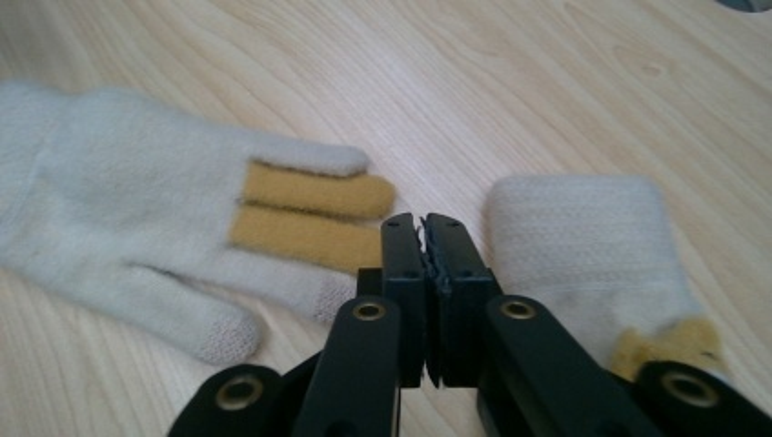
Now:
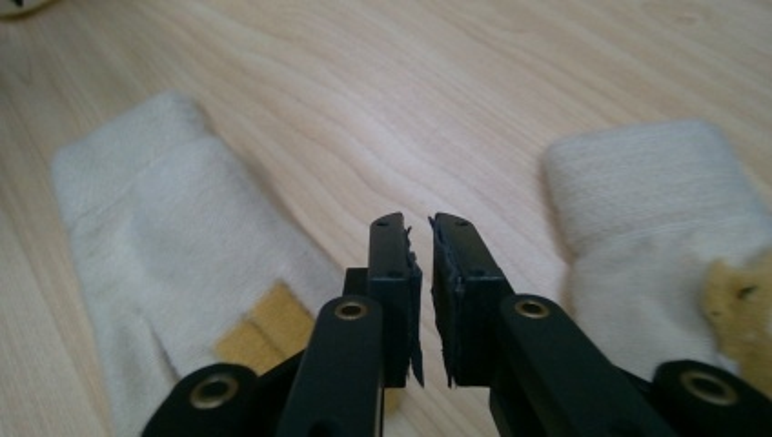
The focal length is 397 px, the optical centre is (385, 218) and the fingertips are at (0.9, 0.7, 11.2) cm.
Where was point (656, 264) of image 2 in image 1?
[576, 322]
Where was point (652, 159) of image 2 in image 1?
[590, 214]
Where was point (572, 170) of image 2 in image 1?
[514, 213]
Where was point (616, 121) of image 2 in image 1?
[567, 163]
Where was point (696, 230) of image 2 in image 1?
[618, 291]
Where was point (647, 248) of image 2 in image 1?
[570, 304]
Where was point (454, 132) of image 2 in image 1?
[407, 151]
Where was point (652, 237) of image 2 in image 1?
[577, 293]
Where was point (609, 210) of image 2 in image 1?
[540, 260]
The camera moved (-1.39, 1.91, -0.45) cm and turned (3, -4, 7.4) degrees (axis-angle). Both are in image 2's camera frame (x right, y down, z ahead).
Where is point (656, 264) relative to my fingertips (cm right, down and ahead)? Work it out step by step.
In image 1: (576, 322)
Lens distortion: small
With the camera's turn undone = (576, 322) rotated by (-3, 4, -7.4) degrees = (628, 320)
Parallax in y = 320 - 264 = 56 px
Pixels from centre = 320 - 218 = 102 px
Depth = (focal length * move down - pixels from centre * move ahead) / parallax = (397 * 1.91 - 102 * (-0.45)) / 56 = (758.27 - (-45.9)) / 56 = 804.17 / 56 = 14.4 cm
Right of the camera = (x - centre x) * depth / focal length = (656 - 385) * 14.4 / 397 = 9.8 cm
Down from the camera = (y - centre y) * depth / focal length = (264 - 218) * 14.4 / 397 = 1.7 cm
From the fingertips = (right, down, depth) - fingertips = (9.8, 1.7, 14.4) - (0.9, 0.7, 11.2) = (8.9, 1.0, 3.2) cm
Between the fingers? no
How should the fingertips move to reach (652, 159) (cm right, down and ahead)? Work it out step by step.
In image 1: (590, 214)
Lens distortion: small
With the camera's turn undone = (590, 214) rotated by (-3, 4, -7.4) degrees = (625, 206)
Parallax in y = 206 - 159 = 47 px
Pixels from centre = 206 - 218 = -12 px
Depth = (focal length * move down - pixels from centre * move ahead) / parallax = (397 * 1.91 - (-12) * (-0.45)) / 47 = (758.27 - 5.4) / 47 = 752.87 / 47 = 16.0 cm
Right of the camera = (x - centre x) * depth / focal length = (652 - 385) * 16.0 / 397 = 10.8 cm
Down from the camera = (y - centre y) * depth / focal length = (159 - 218) * 16.0 / 397 = -2.4 cm
From the fingertips = (right, down, depth) - fingertips = (10.8, -2.4, 16.0) - (0.9, 0.7, 11.2) = (9.9, -3.1, 4.8) cm
Between the fingers? no
